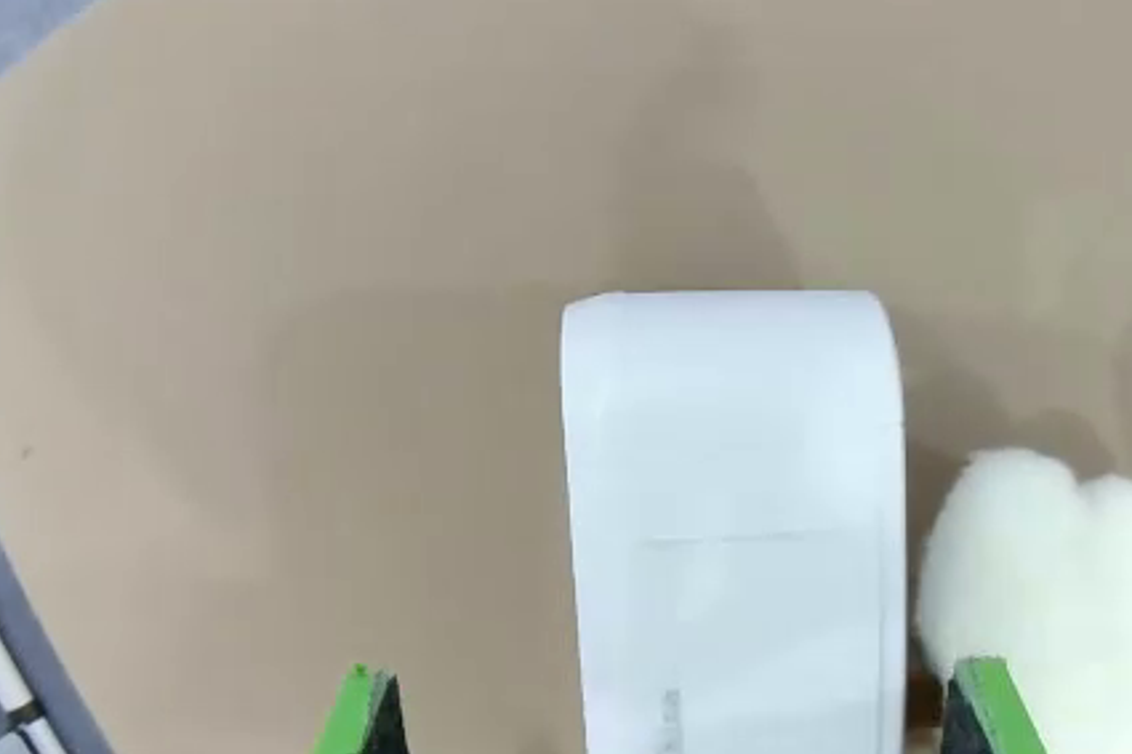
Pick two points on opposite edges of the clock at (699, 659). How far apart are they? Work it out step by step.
Physical size ≈ 4.6 cm
Edge pixels: (579, 659), (901, 659)
Apparent size = 901 - 579 = 322 px
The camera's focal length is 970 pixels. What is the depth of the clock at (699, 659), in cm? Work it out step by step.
Depth = focal length × physical size / apparent size = 970 × 4.6 / 322 = 13.9 cm
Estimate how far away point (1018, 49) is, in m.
0.19
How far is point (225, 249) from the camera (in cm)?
19.6
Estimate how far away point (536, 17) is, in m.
0.19
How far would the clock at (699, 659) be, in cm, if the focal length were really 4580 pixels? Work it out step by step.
Depth = focal length × physical size / apparent size = 4580 × 4.6 / 322 = 65.4 cm
